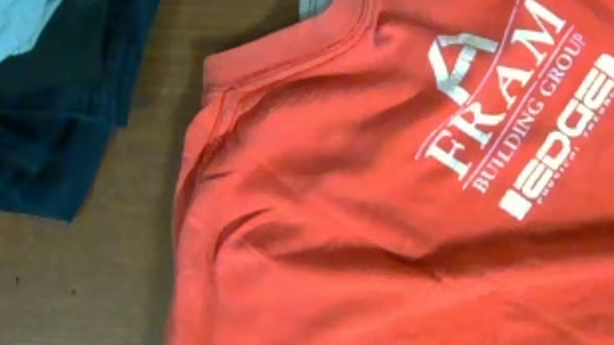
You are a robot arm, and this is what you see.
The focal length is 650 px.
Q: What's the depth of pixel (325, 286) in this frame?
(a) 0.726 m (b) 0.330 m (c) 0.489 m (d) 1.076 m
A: (b) 0.330 m
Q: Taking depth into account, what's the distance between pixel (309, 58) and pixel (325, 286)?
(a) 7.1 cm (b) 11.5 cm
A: (b) 11.5 cm
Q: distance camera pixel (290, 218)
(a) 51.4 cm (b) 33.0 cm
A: (b) 33.0 cm
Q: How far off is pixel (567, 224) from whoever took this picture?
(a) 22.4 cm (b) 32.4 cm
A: (b) 32.4 cm
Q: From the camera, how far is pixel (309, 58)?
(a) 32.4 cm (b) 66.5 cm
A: (a) 32.4 cm
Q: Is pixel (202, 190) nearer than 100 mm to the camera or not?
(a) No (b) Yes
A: (a) No
